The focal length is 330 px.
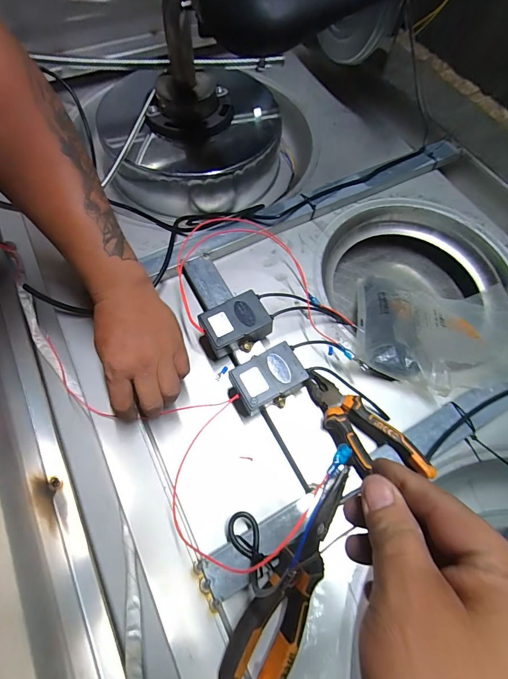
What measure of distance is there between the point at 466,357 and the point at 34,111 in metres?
0.49

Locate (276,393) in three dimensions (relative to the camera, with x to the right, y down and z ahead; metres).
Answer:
(0.026, 0.061, 0.372)

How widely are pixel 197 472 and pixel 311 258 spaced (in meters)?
0.34

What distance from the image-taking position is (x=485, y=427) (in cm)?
40.4

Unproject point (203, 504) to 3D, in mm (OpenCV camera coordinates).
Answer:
(-58, 188, 376)

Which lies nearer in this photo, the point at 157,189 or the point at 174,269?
the point at 174,269

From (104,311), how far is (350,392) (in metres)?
0.29

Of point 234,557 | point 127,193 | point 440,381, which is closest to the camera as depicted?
point 234,557

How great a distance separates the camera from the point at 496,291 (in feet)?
1.75

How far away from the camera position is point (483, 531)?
0.435ft

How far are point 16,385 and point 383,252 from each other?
1.994 feet

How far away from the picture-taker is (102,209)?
12.20 inches

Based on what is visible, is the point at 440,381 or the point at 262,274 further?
the point at 262,274

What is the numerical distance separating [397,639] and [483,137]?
3.364 feet

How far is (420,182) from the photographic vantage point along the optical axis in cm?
59.2

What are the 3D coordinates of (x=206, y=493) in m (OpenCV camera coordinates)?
(-0.055, 0.179, 0.384)

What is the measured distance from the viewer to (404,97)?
77.1cm

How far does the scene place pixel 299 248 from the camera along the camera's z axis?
0.52 metres

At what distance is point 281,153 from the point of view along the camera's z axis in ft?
2.22

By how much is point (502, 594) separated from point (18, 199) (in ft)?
1.32

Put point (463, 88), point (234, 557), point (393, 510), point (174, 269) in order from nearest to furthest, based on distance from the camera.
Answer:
point (393, 510) < point (234, 557) < point (174, 269) < point (463, 88)

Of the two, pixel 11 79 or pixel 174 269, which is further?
pixel 174 269

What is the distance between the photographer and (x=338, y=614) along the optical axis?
32.8cm
